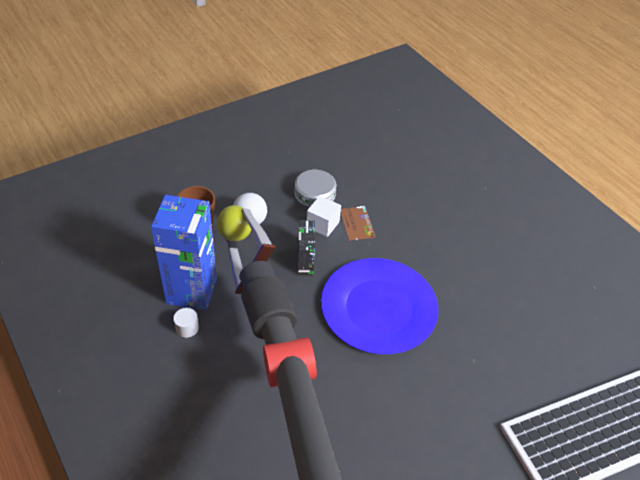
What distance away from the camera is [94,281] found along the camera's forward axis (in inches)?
48.02

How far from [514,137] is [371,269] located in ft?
1.795

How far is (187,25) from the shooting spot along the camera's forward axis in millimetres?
3004

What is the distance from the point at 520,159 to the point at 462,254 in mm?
333

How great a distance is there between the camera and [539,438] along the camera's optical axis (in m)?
1.048

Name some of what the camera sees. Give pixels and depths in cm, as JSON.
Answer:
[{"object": "can", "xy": [314, 187], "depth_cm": 136.1}, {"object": "cube", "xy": [324, 215], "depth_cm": 129.4}]

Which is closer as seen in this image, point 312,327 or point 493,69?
point 312,327

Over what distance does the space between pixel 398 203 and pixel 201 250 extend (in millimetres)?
480

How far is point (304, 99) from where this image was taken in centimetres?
160.6

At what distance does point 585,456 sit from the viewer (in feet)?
3.387

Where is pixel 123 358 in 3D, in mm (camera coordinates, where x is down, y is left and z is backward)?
(198, 328, -1119)

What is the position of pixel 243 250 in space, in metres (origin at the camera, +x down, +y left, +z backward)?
(0.020, 0.147, -1.287)

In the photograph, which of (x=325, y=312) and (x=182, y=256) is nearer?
(x=182, y=256)

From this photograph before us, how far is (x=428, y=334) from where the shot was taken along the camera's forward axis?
116.7 cm

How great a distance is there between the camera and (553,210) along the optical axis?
1405 millimetres

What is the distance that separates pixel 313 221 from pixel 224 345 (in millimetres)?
280

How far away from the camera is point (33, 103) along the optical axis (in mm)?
2588

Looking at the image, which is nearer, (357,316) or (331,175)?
(357,316)
